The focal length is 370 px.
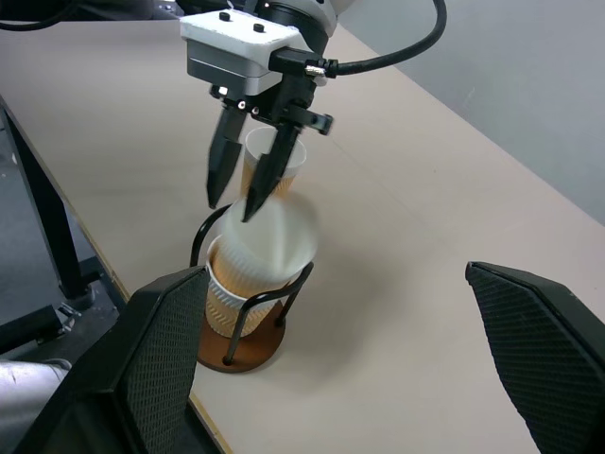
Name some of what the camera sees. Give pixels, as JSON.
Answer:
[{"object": "cup", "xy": [271, 239]}]

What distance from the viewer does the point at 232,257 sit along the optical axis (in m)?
0.259

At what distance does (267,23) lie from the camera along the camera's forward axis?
0.201 metres

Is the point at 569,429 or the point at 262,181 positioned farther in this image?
the point at 262,181

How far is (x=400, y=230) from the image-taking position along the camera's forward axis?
522 millimetres

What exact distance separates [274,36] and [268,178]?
0.094 metres

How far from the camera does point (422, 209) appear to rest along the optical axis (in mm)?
565

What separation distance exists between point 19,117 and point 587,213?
36.80 inches

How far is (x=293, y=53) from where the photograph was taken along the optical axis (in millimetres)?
191

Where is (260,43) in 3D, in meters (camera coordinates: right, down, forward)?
(-0.018, -0.085, 0.173)

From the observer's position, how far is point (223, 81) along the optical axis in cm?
18.7

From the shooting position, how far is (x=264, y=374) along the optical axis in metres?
0.342

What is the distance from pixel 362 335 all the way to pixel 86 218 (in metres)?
0.316

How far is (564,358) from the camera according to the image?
6.6 cm

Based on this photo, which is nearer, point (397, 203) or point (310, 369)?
point (310, 369)

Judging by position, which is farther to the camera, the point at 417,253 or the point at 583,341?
the point at 417,253

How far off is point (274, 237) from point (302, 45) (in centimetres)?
12.5

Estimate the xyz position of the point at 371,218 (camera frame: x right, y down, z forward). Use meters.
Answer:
(0.100, -0.013, 0.520)
